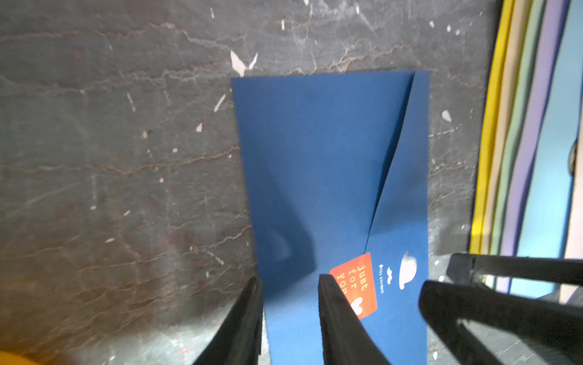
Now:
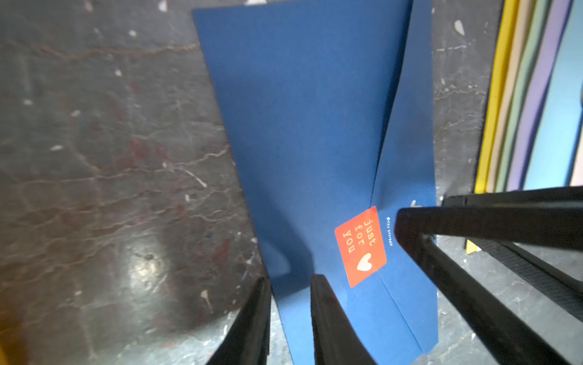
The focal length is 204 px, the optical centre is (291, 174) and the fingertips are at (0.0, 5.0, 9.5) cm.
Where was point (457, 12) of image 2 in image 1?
[443, 104]
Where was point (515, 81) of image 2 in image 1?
[502, 156]
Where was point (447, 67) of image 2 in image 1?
[437, 149]
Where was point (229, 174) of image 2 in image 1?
[243, 253]
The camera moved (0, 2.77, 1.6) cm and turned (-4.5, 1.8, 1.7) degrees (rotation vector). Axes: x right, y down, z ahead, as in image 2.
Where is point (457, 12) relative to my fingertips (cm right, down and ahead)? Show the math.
Match in image 1: (443, 104)
Lens distortion: small
With the camera's turn undone = (443, 104) rotated by (4.5, -1.8, -1.7) degrees = (435, 83)
Disparity in y = 83 - 12 = 71 px
Pixels from centre = 83 - 174 = -91 px
Depth = (focal length * move down - pixels from centre * move ahead) / disparity = (204 * 2.77 - (-91) * 1.6) / 71 = (565.08 - (-145.6)) / 71 = 710.68 / 71 = 10.0 cm
Right of the camera ~ 8.2 cm
Down from the camera ~ -7.4 cm
Offset = (right, down, depth) - fingertips = (8.2, -7.4, 10.0) - (0.0, 5.0, 9.5) = (8.2, -12.4, 0.5) cm
Between the fingers? no
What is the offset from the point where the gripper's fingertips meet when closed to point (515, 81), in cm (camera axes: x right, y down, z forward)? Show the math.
Match in image 1: (502, 156)
Lens distortion: small
With the camera's turn undone = (502, 156) rotated by (4.5, -1.8, -1.7) degrees = (491, 134)
Disparity in y = 134 - 81 = 53 px
Pixels from centre = 134 - 174 = -40 px
Depth = (focal length * move down - pixels from centre * move ahead) / disparity = (204 * 2.77 - (-40) * 1.6) / 53 = (565.08 - (-64)) / 53 = 629.08 / 53 = 11.9 cm
Right of the camera ~ 13.1 cm
Down from the camera ~ -5.0 cm
Offset = (right, down, depth) - fingertips = (13.1, -5.0, 11.9) - (0.0, 5.0, 9.5) = (13.1, -10.0, 2.4) cm
Between the fingers? no
